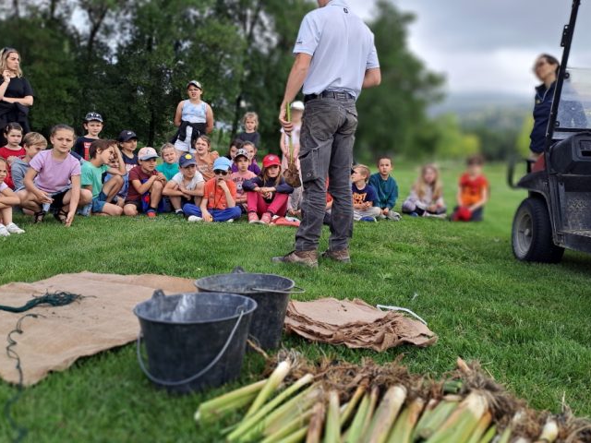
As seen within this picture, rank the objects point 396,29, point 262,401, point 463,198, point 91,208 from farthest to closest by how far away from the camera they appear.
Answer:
point 396,29 > point 463,198 > point 91,208 > point 262,401

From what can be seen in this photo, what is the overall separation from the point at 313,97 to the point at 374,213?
12.3 ft

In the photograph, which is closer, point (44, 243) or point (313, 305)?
point (313, 305)

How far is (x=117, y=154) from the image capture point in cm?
787

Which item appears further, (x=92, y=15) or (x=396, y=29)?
(x=396, y=29)

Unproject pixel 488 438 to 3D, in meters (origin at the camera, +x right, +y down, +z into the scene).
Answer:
(0.70, 0.78, 2.07)

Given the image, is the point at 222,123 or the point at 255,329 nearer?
the point at 255,329

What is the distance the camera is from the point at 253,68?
1330 cm

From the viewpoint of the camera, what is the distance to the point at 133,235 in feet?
19.6

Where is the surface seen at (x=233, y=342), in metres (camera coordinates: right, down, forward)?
(-0.27, 0.52, 2.48)

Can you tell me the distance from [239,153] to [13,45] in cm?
457

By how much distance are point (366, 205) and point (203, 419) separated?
6.37 meters

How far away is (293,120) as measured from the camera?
901 cm

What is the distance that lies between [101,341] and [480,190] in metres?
10.4

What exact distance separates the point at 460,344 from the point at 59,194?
17.8ft

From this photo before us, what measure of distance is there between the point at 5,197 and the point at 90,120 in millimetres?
1851

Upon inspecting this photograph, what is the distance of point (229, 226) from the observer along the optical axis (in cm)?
696

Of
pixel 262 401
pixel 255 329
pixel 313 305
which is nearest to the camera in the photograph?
pixel 262 401

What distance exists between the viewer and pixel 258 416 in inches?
84.4

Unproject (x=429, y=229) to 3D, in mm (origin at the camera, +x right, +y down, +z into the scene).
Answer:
(1904, 111, 8158)

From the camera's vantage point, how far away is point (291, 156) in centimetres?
538

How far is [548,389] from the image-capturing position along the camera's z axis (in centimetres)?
292

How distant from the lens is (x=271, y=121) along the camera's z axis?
12052mm
